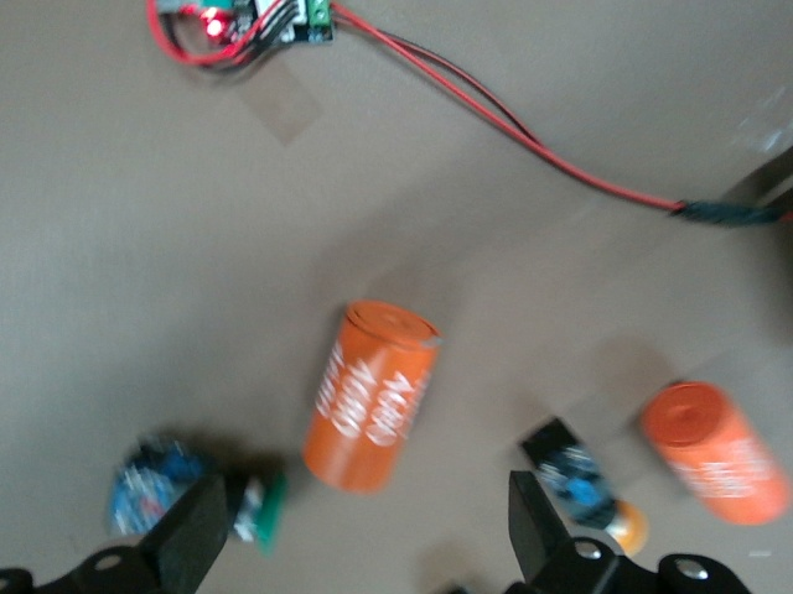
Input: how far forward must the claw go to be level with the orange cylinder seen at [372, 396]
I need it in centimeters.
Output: 4.7
